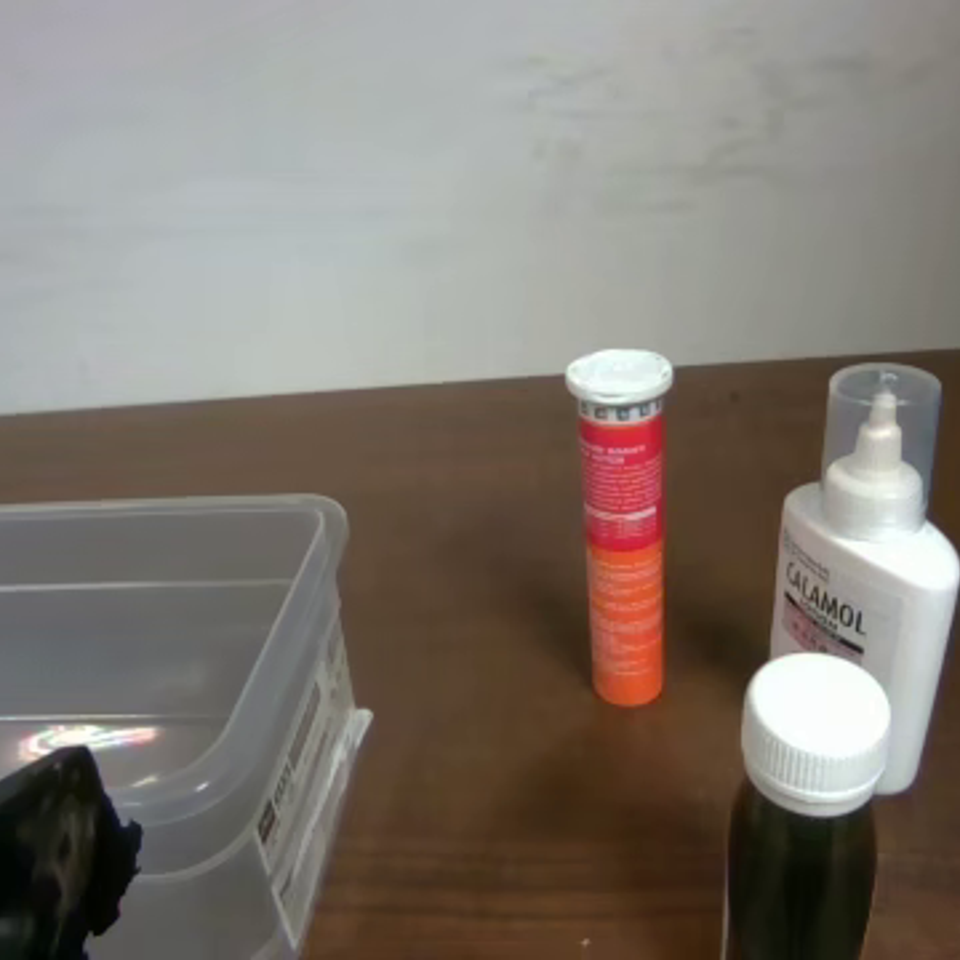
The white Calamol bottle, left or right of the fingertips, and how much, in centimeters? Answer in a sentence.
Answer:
Compared with the fingertips, the white Calamol bottle sits off to the side by 9.9cm to the right.
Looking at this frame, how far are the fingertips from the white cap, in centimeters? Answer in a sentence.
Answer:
The separation between the fingertips and the white cap measures 10.0cm.
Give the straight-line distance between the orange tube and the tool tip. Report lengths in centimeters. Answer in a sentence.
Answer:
Measured from the fingertips, the orange tube is 20.4cm away.
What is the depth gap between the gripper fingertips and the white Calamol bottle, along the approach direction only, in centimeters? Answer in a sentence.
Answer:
Ignoring sideways offset, the white Calamol bottle is ahead of the fingertips along the approach axis by 14.2cm.
